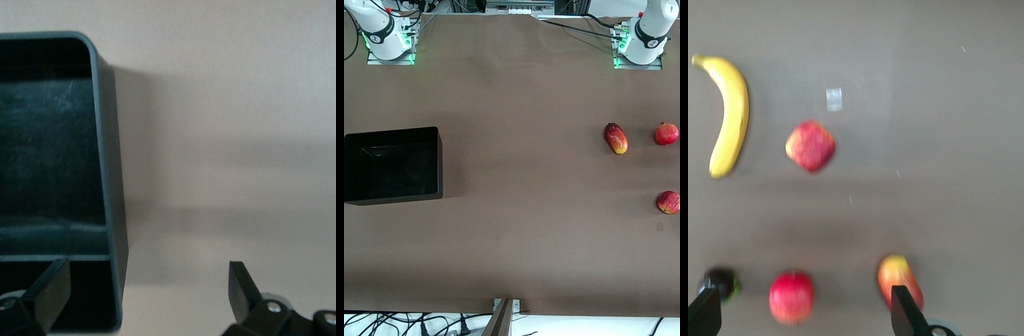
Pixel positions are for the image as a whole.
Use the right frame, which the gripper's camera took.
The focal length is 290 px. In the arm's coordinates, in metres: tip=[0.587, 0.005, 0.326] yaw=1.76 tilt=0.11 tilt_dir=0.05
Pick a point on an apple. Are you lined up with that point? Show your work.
Apple: pixel (809, 146)
Going straight down, the gripper lands at: (822, 181)
Offset right in the image: about -0.017 m
Offset up in the image: about 0.062 m
Image right, in the arm's axes = (cos(yaw), sin(yaw)) = (cos(1.76), sin(1.76)) = (-0.188, 0.982)
Image up, in the arm's axes = (-sin(yaw), cos(yaw)) = (-0.982, -0.188)
Move = offset right * image right + offset up * image up = -0.017 * (-0.188, 0.982) + 0.062 * (-0.982, -0.188) = (-0.058, -0.028) m
Goal = tip + move = (0.587, 0.005) + (-0.058, -0.028) = (0.529, -0.023) m
Distance to move = sqrt((-0.058)^2 + (-0.028)^2) = 0.064 m
Lined up (within 0.02 m)? 0.064 >= 0.02, so no
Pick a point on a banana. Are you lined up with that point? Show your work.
Banana: pixel (730, 113)
Going straight down, the gripper lands at: (822, 181)
Offset right in the image: about -0.137 m
Offset up in the image: about 0.113 m
Image right, in the arm's axes = (cos(yaw), sin(yaw)) = (cos(1.76), sin(1.76)) = (-0.188, 0.982)
Image up, in the arm's axes = (-sin(yaw), cos(yaw)) = (-0.982, -0.188)
Move = offset right * image right + offset up * image up = -0.137 * (-0.188, 0.982) + 0.113 * (-0.982, -0.188) = (-0.085, -0.156) m
Goal = tip + move = (0.587, 0.005) + (-0.085, -0.156) = (0.502, -0.151) m
Distance to move = sqrt((-0.085)^2 + (-0.156)^2) = 0.178 m
Lined up (within 0.02 m)? 0.178 >= 0.02, so no
